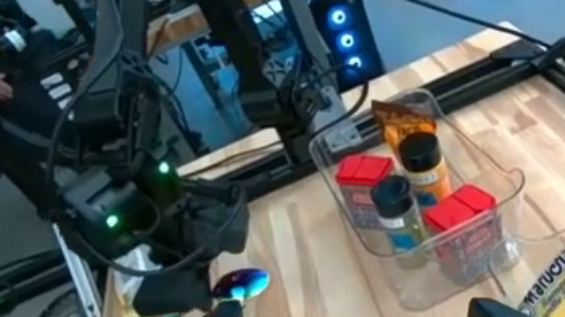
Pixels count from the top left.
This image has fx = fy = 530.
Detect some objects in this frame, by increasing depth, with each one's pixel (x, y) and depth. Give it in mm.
- red lidded container: [466, 255], 523 mm
- clear plastic bin: [422, 277], 525 mm
- spice bottle: [400, 218], 551 mm
- spice bottle: [420, 156], 563 mm
- red lidded container: [356, 174], 624 mm

